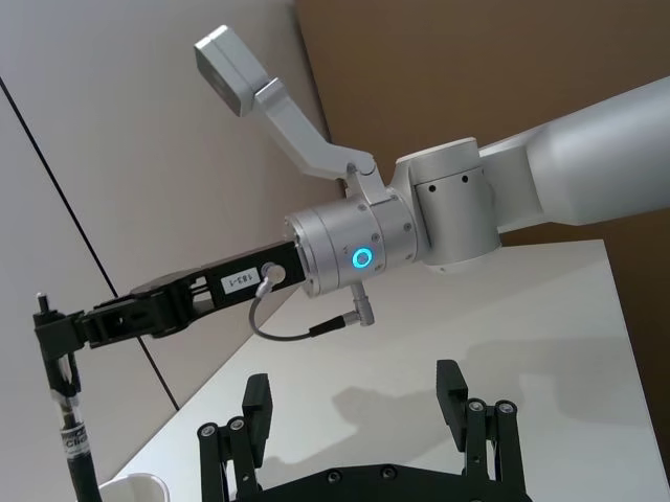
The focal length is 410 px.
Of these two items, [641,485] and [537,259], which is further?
[537,259]

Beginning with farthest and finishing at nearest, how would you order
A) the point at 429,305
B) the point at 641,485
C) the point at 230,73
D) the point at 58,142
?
the point at 429,305 > the point at 58,142 > the point at 641,485 > the point at 230,73

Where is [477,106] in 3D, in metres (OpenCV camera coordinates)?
(0.251, -0.247, 0.730)

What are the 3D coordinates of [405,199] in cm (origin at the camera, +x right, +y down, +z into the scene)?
(4.5, -3.0, 27.2)

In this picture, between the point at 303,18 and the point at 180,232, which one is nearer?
the point at 180,232

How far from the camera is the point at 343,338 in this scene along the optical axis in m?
0.59

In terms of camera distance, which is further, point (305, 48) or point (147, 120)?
point (305, 48)

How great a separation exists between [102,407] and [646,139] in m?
0.54

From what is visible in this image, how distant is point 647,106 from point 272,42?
27.00 inches

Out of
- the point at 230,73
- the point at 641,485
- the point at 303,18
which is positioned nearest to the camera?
the point at 230,73

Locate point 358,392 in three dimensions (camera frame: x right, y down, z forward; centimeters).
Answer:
(2.5, 17.0, 47.3)

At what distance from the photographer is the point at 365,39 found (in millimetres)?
769

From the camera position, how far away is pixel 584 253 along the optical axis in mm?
697

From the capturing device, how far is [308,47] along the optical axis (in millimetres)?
831

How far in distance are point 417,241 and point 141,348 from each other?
386 mm

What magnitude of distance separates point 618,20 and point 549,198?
51.0 cm

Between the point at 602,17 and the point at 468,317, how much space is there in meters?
0.48

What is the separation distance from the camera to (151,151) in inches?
20.80

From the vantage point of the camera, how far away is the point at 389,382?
1.579ft

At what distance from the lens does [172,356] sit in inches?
20.86

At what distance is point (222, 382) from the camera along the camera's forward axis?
21.87 inches

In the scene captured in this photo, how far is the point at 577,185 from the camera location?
0.848 ft

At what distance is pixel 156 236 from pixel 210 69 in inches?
13.13
